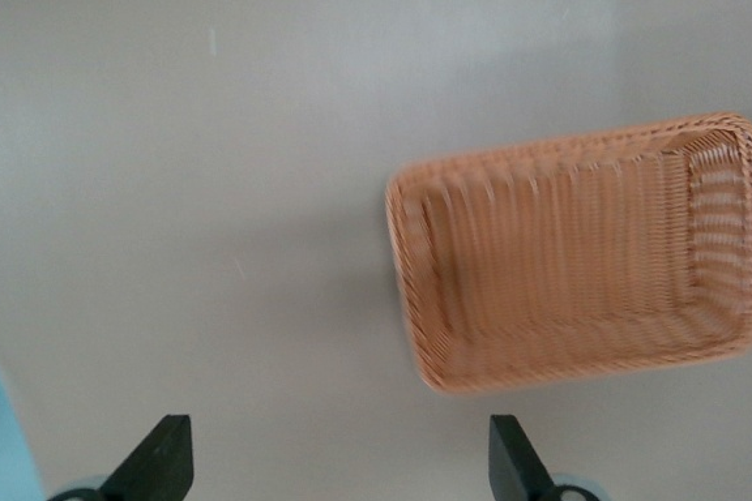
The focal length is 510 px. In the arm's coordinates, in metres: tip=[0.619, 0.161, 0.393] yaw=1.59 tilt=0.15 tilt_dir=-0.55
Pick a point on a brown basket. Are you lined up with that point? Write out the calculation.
Brown basket: at (565, 256)
Going straight down, the gripper lands at: (392, 222)
Error right in the image: about 0.185 m
Error up in the image: about -0.047 m
Image right, in the arm's axes = (cos(yaw), sin(yaw)) = (cos(1.59), sin(1.59)) = (-0.019, 1.000)
Image up, in the arm's axes = (-sin(yaw), cos(yaw)) = (-1.000, -0.019)
Move = error right * image right + error up * image up = 0.185 * (-0.019, 1.000) + (-0.047) * (-1.000, -0.019) = (0.043, 0.186) m
Target = tip + move = (0.619, 0.161) + (0.043, 0.186) = (0.662, 0.347) m
Distance to move = sqrt(0.043^2 + 0.186^2) = 0.191 m
Lined up (within 0.02 m)? 0.191 >= 0.02, so no
